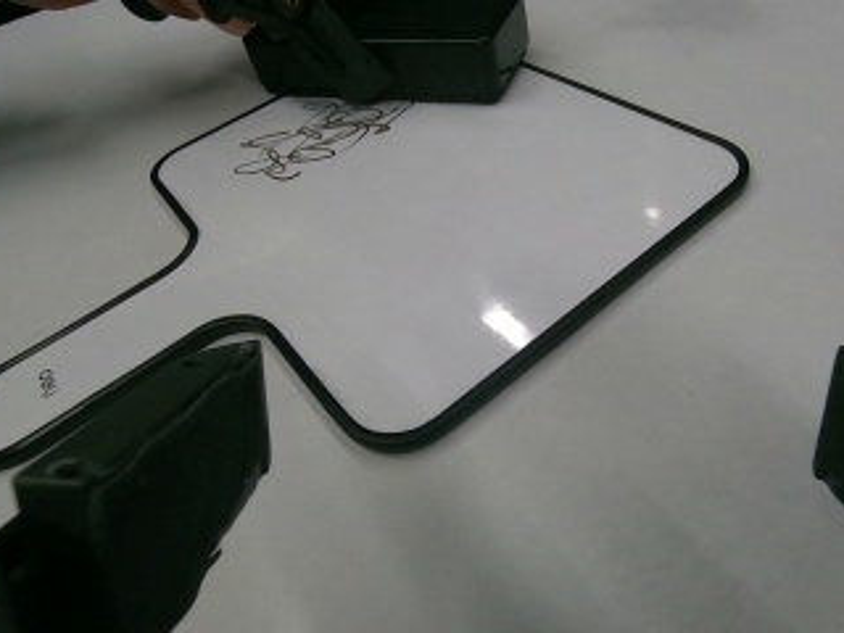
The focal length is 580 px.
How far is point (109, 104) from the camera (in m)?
0.319
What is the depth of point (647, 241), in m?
0.179
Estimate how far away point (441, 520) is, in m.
0.136
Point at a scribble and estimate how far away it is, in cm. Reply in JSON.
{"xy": [341, 125], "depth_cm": 25.5}
